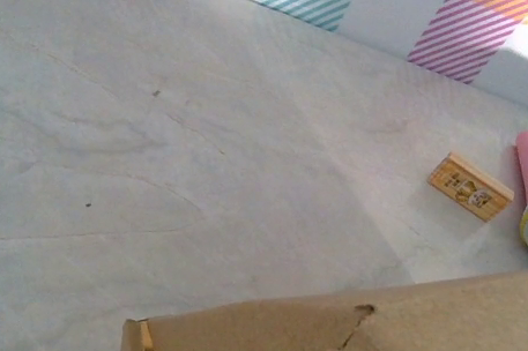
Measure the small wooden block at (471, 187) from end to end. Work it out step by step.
Physical size ≈ 6.1 cm
Opposite edges: (438, 165), (502, 208)
Size in the image = √((502 − 438)² + (208 − 165)²) = 77 px
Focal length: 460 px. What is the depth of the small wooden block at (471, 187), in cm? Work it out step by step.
Depth = focal length × physical size / size in the image = 460 × 6.1 / 77 = 36.4 cm
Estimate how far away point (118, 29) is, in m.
0.35
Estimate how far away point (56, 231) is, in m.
0.23
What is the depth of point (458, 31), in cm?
47.8
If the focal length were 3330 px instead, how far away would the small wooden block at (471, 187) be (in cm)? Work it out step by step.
Depth = focal length × physical size / size in the image = 3330 × 6.1 / 77 = 263.8 cm
